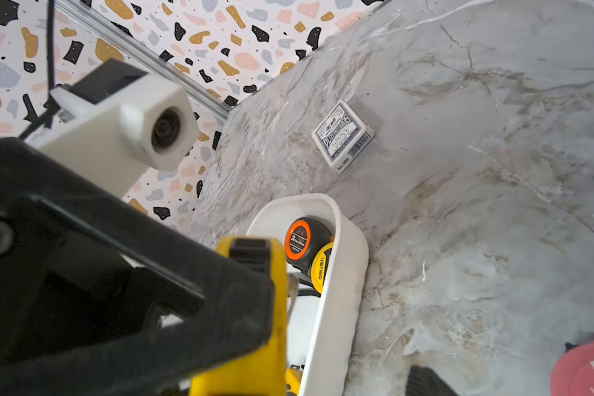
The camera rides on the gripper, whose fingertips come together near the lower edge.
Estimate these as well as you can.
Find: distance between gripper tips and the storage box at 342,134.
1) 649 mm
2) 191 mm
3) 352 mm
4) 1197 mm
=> 3
